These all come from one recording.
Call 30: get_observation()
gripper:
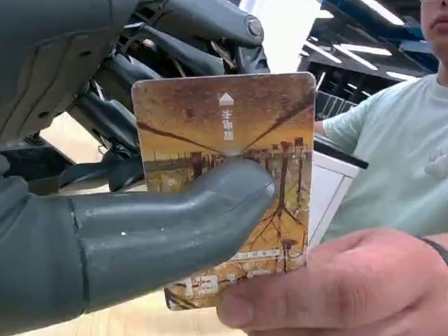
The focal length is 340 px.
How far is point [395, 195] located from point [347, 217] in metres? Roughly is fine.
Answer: 0.11 m
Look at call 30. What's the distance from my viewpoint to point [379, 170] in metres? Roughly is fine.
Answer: 0.64 m
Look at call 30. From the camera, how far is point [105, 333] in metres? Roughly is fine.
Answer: 0.36 m
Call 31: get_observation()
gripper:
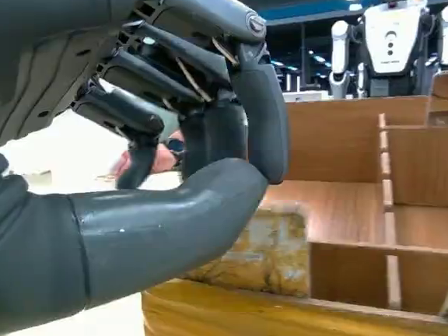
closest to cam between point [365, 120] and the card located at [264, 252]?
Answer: the card located at [264, 252]
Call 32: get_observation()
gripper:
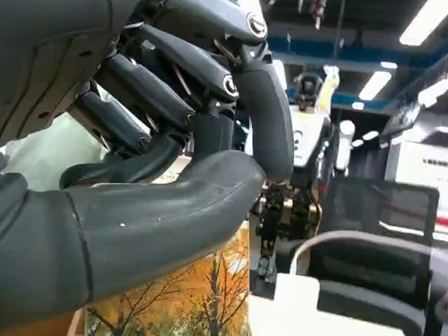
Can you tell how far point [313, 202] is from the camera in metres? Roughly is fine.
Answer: 2.19 m
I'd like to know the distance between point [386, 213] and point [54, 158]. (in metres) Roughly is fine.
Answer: 1.37 m
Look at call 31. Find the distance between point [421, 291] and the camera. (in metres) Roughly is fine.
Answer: 0.13 m
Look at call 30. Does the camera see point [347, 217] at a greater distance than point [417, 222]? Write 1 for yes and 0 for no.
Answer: 1
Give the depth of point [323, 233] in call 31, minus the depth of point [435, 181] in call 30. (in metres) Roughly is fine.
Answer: -0.33 m
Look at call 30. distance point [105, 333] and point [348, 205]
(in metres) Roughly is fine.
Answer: 0.50 m
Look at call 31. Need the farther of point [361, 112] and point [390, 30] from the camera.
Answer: point [390, 30]
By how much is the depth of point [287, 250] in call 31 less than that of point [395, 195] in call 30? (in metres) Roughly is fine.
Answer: 0.47 m
